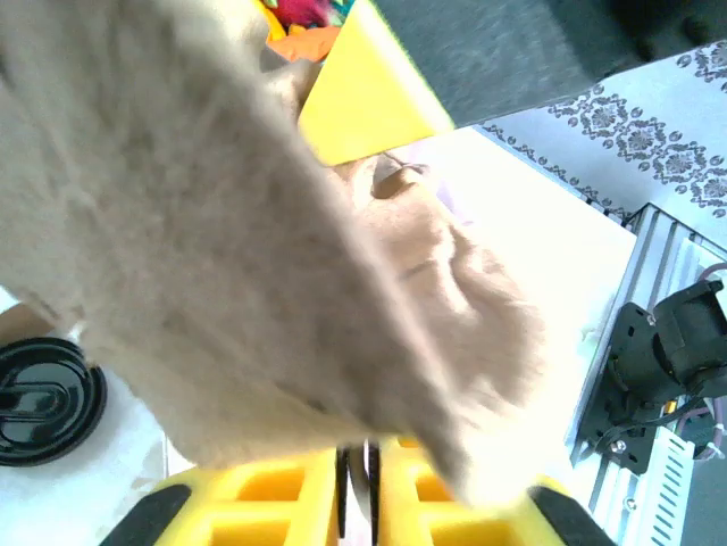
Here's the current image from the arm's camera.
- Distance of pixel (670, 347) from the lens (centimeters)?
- 39.7 cm.
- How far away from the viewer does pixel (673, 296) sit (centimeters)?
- 40.1 cm.
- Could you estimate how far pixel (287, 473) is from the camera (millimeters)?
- 73 mm.
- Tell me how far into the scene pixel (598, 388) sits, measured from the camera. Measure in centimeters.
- 46.4 cm.
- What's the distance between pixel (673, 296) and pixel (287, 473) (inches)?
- 17.5 in.
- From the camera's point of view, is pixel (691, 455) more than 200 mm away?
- Yes.
